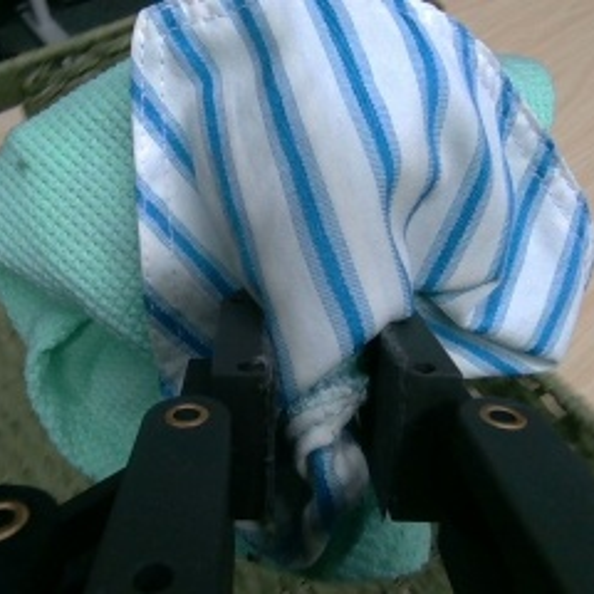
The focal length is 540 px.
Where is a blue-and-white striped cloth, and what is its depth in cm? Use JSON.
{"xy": [357, 189], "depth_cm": 8.6}
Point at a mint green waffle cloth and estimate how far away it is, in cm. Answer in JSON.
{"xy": [40, 221], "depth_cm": 9.9}
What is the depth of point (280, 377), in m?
0.091
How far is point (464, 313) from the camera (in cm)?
10.1
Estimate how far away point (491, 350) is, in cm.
10.5
